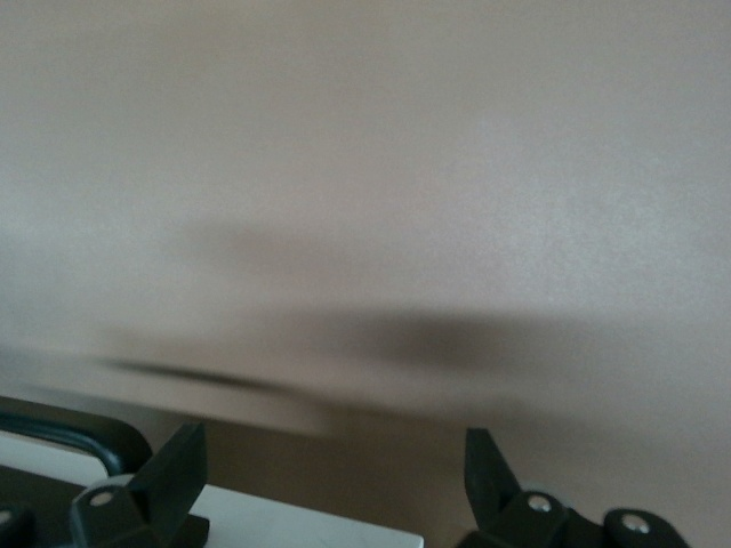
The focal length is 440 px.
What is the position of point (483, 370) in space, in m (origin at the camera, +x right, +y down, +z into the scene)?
(0.066, 0.054, 0.252)

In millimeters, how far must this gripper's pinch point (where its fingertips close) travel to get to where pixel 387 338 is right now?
110

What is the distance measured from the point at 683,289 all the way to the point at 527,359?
0.085 meters

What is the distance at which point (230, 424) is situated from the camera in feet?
0.994

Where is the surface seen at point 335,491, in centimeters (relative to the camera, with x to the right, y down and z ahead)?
(-2.1, 13.7, 27.8)

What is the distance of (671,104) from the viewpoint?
0.225m

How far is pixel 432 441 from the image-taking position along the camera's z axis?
260mm

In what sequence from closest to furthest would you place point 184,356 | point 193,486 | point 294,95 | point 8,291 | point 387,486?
1. point 193,486
2. point 387,486
3. point 294,95
4. point 184,356
5. point 8,291

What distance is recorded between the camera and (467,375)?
0.834 ft

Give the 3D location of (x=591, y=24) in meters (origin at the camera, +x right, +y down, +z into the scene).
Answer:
(0.121, -0.137, 0.238)

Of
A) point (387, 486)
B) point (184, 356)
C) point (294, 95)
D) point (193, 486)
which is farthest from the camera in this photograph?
point (184, 356)

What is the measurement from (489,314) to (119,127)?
0.308 meters

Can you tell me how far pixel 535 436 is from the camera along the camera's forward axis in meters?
0.242

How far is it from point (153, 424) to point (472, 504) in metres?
0.269

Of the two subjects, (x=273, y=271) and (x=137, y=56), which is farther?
(x=137, y=56)

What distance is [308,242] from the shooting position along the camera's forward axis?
0.941 feet

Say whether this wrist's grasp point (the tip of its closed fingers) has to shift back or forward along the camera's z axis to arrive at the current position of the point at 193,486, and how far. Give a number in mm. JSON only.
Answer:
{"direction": "back", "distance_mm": 23}

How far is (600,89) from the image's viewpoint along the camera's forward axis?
23.6 centimetres

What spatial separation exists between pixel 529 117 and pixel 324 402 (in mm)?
210

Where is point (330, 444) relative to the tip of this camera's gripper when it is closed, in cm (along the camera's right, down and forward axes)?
(-1.3, 4.7, 11.6)

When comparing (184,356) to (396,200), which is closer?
(396,200)

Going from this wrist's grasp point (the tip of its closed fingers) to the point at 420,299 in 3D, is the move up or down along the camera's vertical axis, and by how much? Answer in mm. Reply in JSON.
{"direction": "up", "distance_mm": 46}

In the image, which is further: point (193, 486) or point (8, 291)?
point (8, 291)

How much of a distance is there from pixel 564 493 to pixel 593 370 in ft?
0.226

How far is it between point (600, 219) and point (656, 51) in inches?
3.57

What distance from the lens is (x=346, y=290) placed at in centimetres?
27.8

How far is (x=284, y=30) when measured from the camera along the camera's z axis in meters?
0.296
